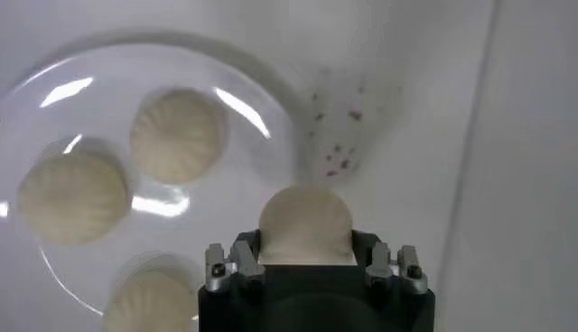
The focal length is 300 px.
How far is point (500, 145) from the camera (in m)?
0.425
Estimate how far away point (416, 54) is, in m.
0.382
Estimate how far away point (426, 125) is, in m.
0.394
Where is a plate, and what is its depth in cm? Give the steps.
Location: (69, 111)
Edge pixels: (39, 253), (227, 65)
Span in pixels = √((227 - 39)² + (253 - 65)²) = 266 px
Physical span ≈ 28.1 cm
Distance from the camera = focal length · physical span / span in pixels = 300 · 28.1 / 266 = 31.7 cm
